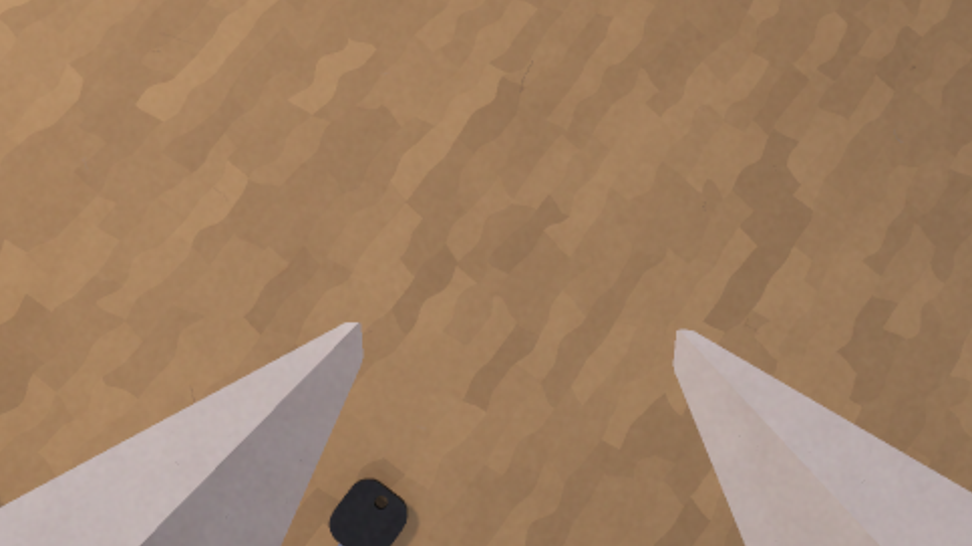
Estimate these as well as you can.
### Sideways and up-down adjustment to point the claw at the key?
Left: 0.048 metres; down: 0.078 metres.

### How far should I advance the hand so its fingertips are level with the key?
Approximately 0.033 metres.

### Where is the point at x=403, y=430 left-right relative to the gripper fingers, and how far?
Left: 0.036 metres.

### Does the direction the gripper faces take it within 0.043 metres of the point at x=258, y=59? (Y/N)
N.

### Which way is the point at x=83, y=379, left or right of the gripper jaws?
Left.

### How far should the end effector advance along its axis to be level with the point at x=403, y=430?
Approximately 0.051 metres.

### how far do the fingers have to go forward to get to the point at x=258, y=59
Approximately 0.101 metres.

